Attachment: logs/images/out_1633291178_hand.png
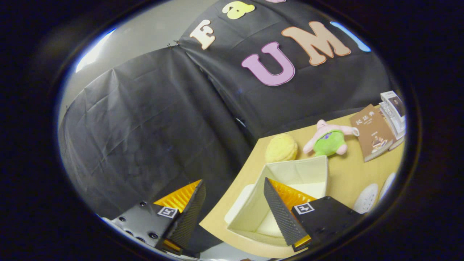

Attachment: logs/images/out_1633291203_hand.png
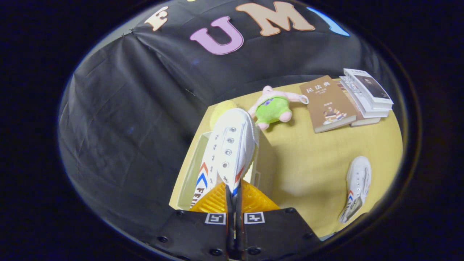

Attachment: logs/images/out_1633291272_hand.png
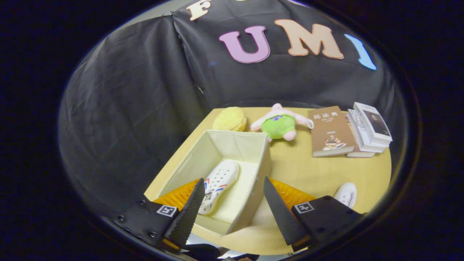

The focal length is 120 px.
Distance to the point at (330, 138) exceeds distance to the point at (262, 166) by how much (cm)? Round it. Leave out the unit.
8

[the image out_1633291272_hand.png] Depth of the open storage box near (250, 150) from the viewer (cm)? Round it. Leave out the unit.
34

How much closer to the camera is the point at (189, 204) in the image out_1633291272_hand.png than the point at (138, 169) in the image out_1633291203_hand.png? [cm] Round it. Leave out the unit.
44

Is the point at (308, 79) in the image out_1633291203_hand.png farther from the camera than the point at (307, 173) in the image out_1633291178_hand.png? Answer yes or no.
yes

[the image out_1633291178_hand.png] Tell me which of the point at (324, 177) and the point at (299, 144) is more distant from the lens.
point at (299, 144)

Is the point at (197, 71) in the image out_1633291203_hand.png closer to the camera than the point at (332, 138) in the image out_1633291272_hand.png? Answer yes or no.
no

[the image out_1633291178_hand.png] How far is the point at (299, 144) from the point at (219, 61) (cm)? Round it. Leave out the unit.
88

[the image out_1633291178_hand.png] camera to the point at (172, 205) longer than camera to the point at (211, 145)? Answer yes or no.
no

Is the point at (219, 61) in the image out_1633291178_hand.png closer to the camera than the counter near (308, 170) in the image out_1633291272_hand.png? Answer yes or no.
no

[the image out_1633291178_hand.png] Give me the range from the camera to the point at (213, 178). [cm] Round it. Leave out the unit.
73

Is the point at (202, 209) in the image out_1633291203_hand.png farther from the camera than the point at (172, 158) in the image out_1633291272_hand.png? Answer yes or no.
no

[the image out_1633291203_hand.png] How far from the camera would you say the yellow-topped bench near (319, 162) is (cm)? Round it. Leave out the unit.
28

